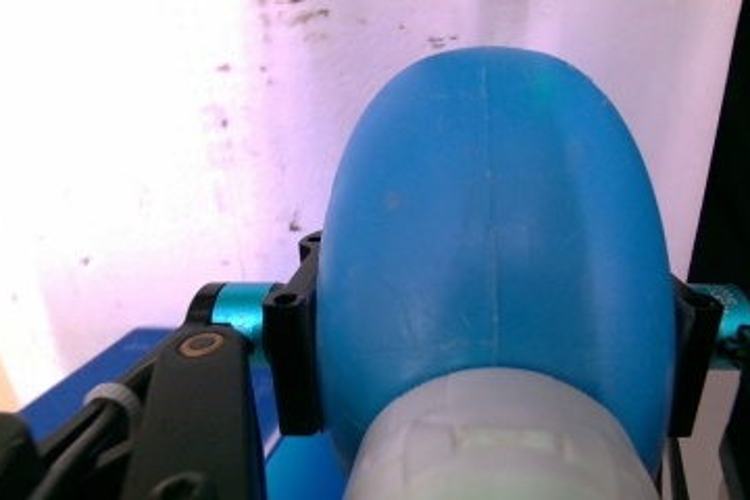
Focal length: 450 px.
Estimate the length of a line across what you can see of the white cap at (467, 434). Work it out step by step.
True span ≈ 3.5 cm
Edges: (367, 434), (626, 434)
Apparent span = 626 - 367 = 259 px
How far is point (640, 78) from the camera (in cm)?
25.1
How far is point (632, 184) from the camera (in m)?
0.078
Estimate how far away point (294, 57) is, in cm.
25.8
